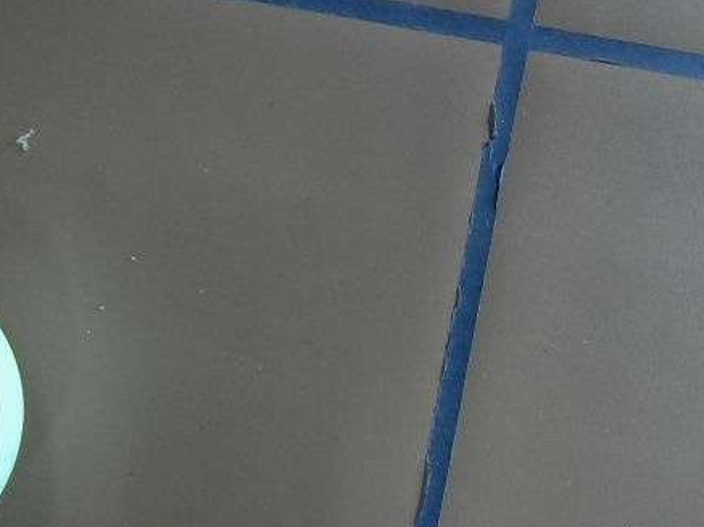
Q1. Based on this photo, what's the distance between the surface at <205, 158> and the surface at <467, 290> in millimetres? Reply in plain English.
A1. The Euclidean distance from the surface at <205, 158> to the surface at <467, 290> measures 121 mm.

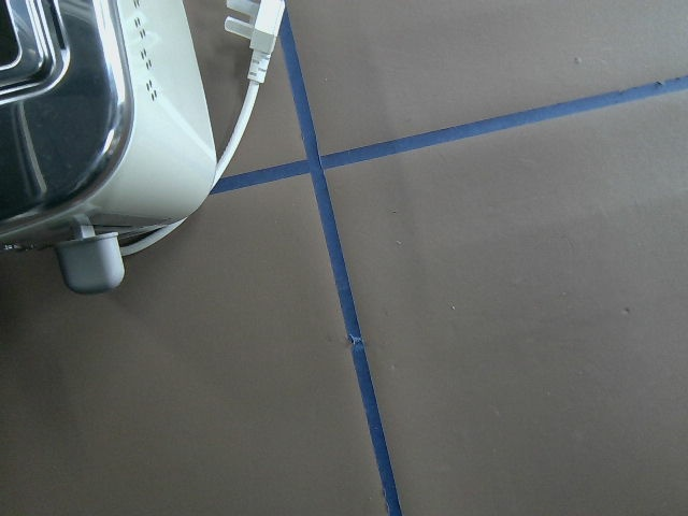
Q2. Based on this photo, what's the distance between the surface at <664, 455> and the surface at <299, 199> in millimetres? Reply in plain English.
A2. The Euclidean distance from the surface at <664, 455> to the surface at <299, 199> measures 343 mm.

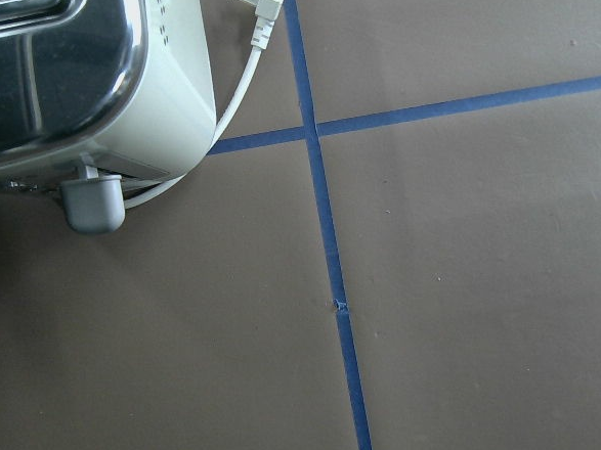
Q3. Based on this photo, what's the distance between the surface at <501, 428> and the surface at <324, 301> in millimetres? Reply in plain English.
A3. The Euclidean distance from the surface at <501, 428> to the surface at <324, 301> measures 167 mm.

